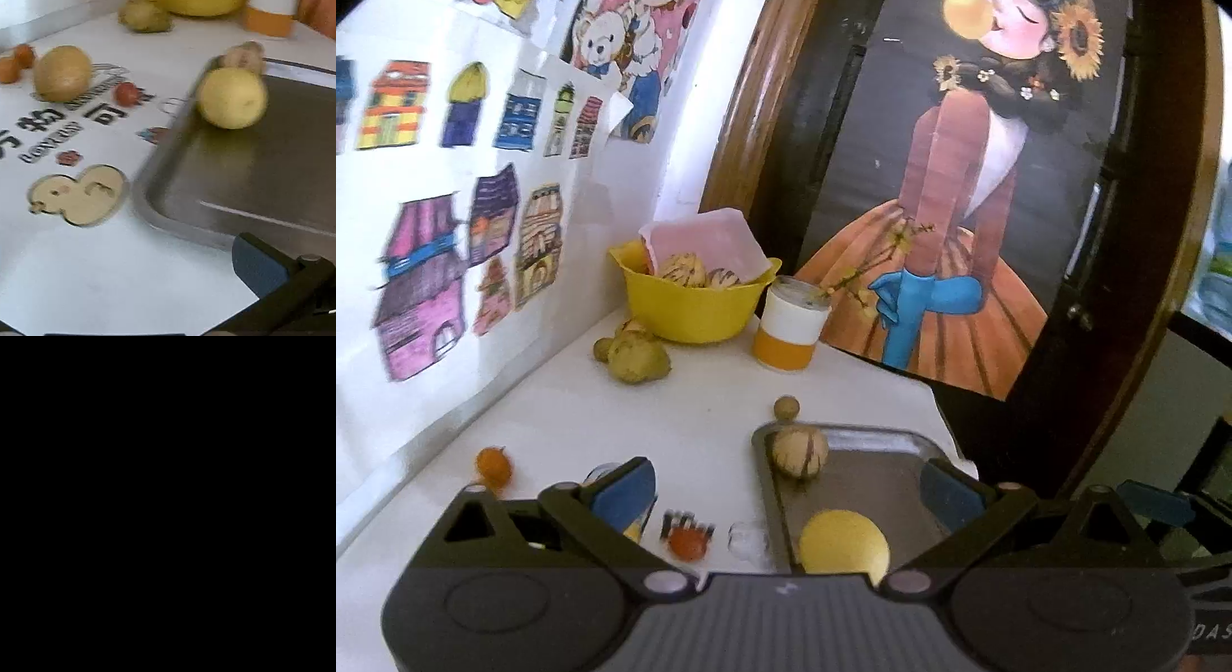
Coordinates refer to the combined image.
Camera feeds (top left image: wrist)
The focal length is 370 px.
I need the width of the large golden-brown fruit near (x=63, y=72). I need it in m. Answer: I'd estimate 0.059 m.
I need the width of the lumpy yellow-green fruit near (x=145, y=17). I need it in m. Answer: I'd estimate 0.069 m.
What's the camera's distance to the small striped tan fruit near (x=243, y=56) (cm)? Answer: Close to 36.8 cm.
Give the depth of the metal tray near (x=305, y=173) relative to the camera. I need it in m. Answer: Estimated at 0.264 m.
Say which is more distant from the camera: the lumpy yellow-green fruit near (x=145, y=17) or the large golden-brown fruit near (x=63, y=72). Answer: Looks like the lumpy yellow-green fruit.
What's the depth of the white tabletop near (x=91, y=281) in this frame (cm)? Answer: It's about 19.7 cm away.
